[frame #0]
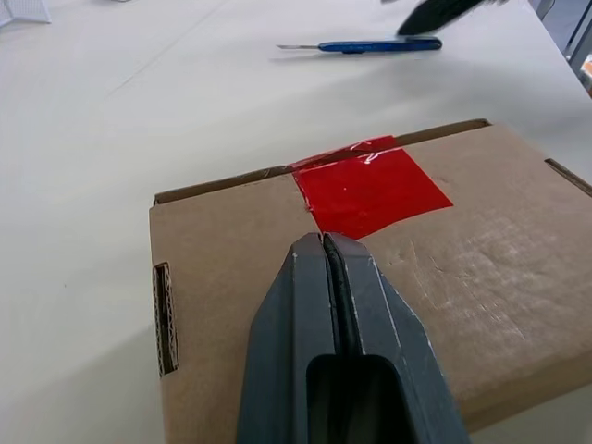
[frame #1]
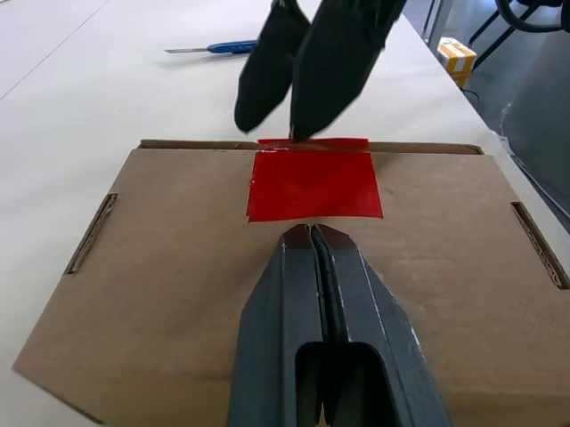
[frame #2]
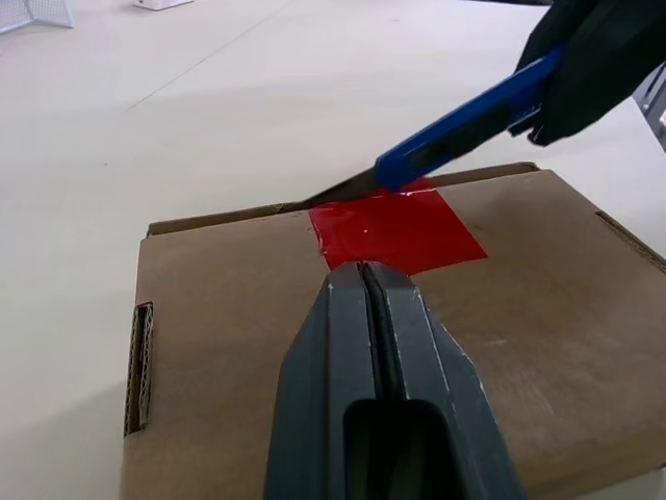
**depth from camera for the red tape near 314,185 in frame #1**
About 12.1 cm

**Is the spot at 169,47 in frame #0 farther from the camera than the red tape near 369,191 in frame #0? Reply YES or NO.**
YES

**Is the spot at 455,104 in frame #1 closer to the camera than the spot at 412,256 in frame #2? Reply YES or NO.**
NO

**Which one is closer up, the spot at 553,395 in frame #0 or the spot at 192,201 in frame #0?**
The spot at 553,395 in frame #0

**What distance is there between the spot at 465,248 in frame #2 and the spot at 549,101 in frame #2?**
About 5.2 cm

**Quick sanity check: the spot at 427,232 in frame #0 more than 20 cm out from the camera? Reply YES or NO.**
NO

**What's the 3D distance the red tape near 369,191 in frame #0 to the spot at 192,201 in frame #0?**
About 6.2 cm

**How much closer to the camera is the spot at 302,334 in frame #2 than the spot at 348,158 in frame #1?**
6.1 cm

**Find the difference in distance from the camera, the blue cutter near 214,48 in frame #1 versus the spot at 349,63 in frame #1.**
About 26.3 cm

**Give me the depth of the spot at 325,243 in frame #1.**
About 8.5 cm

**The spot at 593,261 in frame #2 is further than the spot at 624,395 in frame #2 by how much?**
About 3.3 cm

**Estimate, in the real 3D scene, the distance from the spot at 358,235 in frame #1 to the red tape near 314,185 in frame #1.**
About 2.4 cm

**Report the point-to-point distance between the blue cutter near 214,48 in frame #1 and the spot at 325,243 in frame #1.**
About 36.9 cm

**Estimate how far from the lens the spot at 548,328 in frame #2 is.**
About 10.2 cm

